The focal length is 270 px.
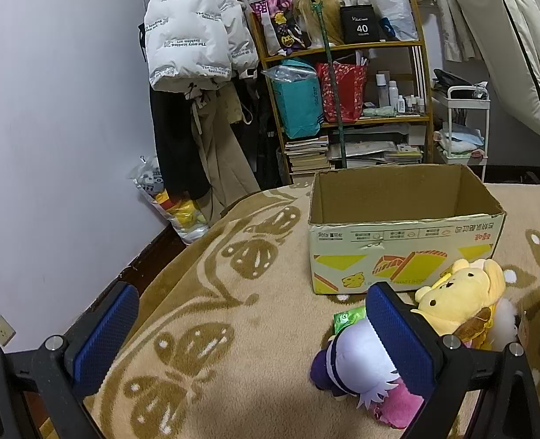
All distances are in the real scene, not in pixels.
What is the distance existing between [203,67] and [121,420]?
2.850ft

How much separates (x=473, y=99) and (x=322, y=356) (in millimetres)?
1037

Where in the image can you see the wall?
(15, 138)

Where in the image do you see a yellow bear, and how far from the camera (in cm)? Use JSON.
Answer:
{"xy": [463, 296], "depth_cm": 18.9}

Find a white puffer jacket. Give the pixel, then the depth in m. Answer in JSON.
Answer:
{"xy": [191, 37], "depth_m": 0.679}

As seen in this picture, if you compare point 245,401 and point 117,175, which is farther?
point 117,175

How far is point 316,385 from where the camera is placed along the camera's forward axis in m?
0.229

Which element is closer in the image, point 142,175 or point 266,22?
point 266,22

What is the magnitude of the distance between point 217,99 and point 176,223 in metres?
0.586

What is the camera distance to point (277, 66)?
3.169 feet

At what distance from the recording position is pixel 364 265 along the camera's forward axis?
29.5cm

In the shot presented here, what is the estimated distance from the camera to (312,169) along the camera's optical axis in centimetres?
118.7

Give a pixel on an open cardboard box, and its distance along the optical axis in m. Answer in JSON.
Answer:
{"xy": [406, 236], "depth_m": 0.261}

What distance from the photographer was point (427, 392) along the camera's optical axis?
0.057 m

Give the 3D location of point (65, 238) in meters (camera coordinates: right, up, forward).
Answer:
(-0.775, -0.085, 0.818)

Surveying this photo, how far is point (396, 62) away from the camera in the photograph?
1.056 metres

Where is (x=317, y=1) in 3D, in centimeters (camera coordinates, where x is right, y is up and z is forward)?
(21.3, 87.7, 82.0)

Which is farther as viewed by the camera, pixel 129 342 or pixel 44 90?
pixel 44 90

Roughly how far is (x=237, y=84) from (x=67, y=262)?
3.495ft

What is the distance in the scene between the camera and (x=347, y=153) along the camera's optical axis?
113.5 centimetres

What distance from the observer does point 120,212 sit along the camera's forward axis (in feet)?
3.456
